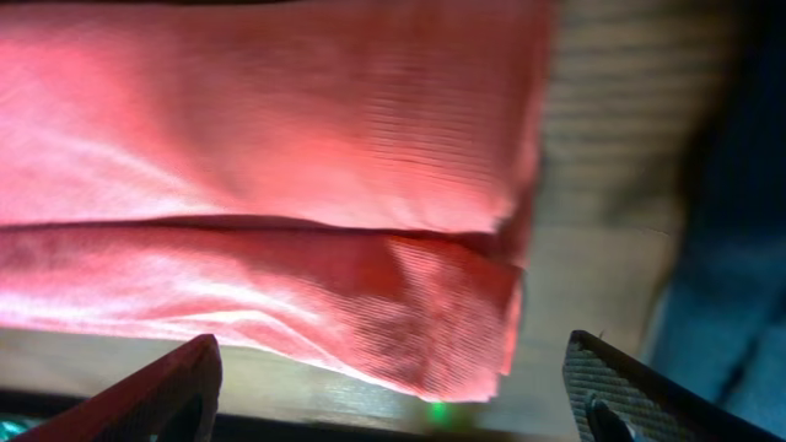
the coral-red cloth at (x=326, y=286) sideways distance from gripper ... 0.6 in to the left
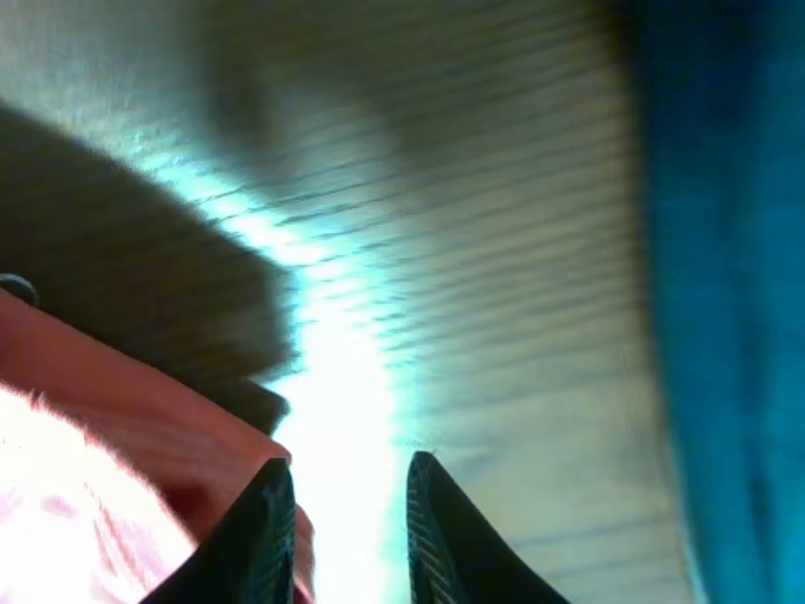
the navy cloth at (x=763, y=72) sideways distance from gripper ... 2.8 in to the right
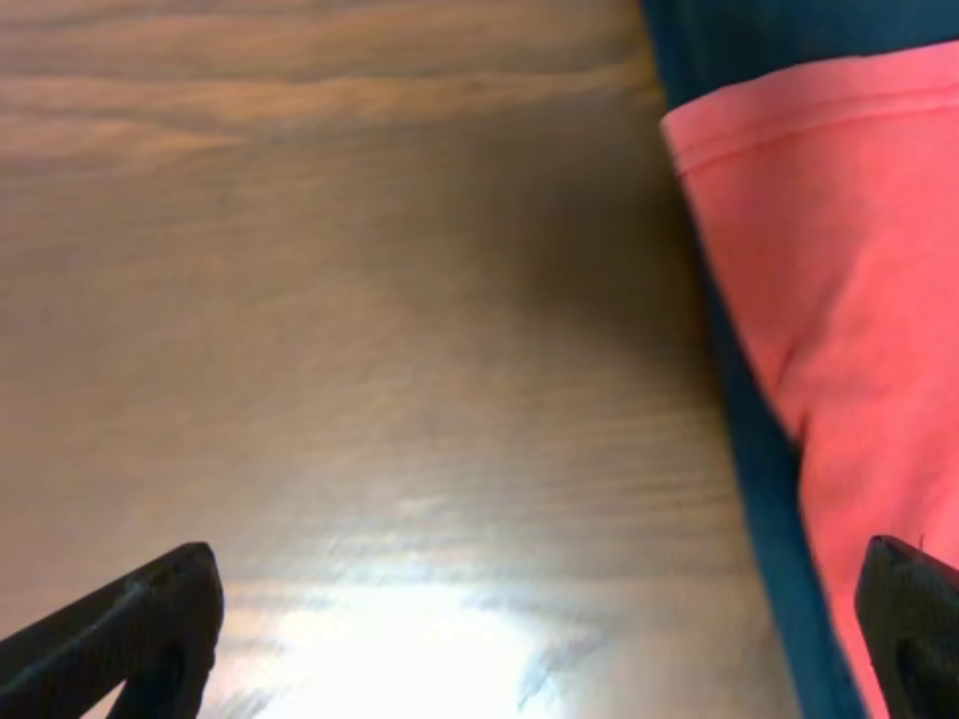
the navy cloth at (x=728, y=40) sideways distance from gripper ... 2.4 in to the right
